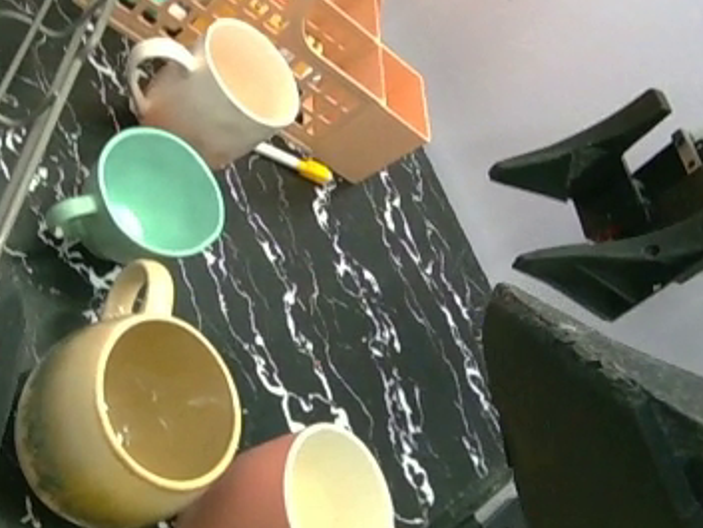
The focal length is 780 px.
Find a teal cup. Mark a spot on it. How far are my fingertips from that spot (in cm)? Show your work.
Where the fingertips would meet: pixel (249, 290), depth ≈ 14.9 cm
Teal cup: pixel (150, 204), depth ≈ 51.9 cm
Ahead = object depth − fingertip depth = 51.9 − 14.9 = 37.0 cm
Right of the fingertips ≈ -7.0 cm
Down from the fingertips ≈ -1.0 cm
Straight-line distance = √(ahead² + right² + down²) = √(37.0² + (-7.0)² + (-1.0)²) = 37.7 cm
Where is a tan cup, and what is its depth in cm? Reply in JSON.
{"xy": [128, 413], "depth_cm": 41.5}
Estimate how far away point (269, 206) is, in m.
0.641
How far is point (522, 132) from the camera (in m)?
0.860
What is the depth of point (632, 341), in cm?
80.5
